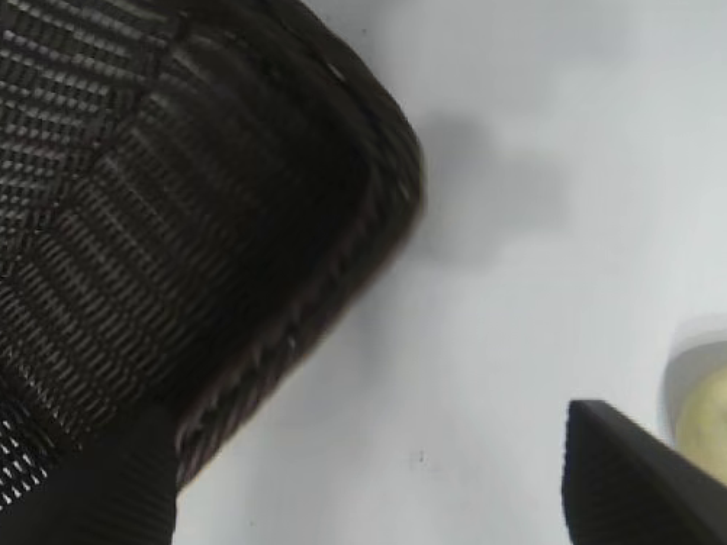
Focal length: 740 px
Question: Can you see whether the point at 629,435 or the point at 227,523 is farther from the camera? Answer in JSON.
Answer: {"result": "point at 227,523"}

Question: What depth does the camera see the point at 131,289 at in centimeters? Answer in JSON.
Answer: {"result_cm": 36.0}

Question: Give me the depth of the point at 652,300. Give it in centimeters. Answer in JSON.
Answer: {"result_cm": 28.7}

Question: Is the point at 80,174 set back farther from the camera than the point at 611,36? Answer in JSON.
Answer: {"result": true}

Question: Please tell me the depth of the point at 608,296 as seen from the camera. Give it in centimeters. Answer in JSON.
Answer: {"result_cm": 29.2}

